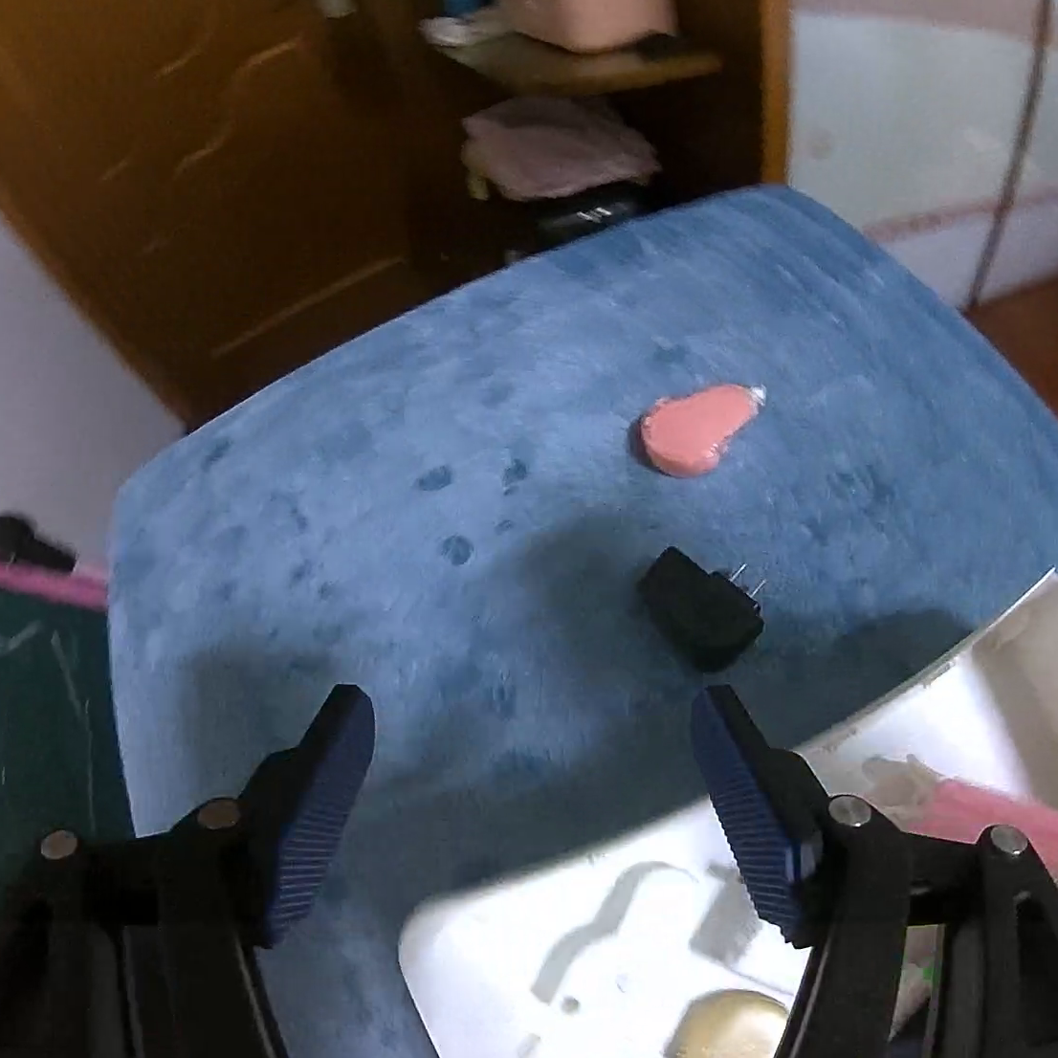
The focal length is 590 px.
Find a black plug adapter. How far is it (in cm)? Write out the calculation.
Location: (703, 610)
Endpoints: (652, 561), (743, 652)
Apparent span = √((743 - 652)² + (652 - 561)²) = 129 px
Physical span ≈ 6.0 cm
Depth = focal length × physical span / apparent span = 590 × 6.0 / 129 = 27.4 cm
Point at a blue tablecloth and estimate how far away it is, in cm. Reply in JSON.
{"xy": [354, 575], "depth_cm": 32.6}
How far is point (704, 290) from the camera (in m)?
0.373
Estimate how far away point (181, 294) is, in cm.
107.7
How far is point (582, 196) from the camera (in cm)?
86.9
